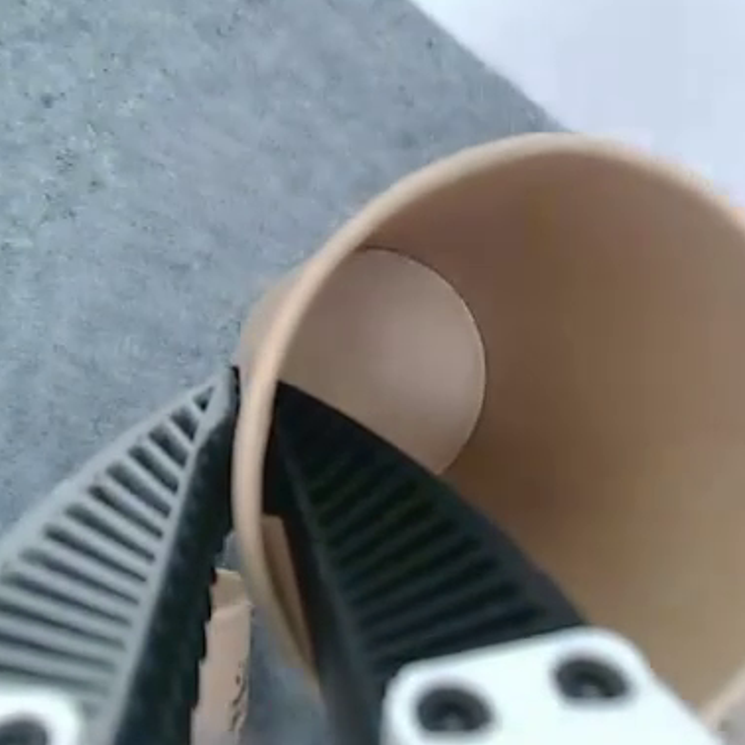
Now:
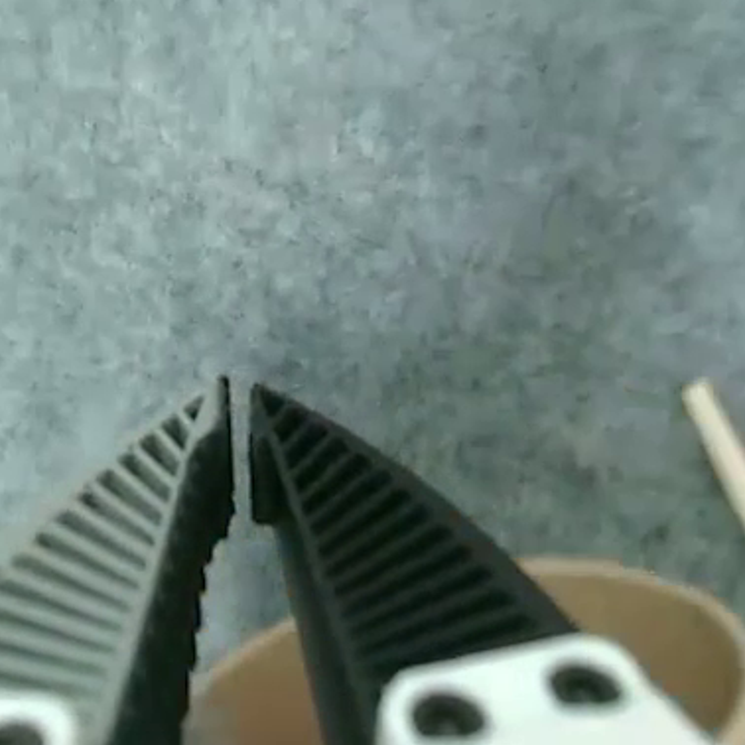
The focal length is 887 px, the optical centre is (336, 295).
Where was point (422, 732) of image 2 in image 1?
on the gripper
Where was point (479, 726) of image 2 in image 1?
on the gripper
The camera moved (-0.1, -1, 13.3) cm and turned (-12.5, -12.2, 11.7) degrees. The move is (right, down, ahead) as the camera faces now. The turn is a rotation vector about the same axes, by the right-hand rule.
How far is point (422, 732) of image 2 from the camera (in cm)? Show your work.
Match in image 1: it moves with the camera, so can't triangulate
Depth ≈ 7.3 cm
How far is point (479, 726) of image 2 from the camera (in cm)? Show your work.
Match in image 1: it moves with the camera, so can't triangulate
Depth ≈ 7.2 cm
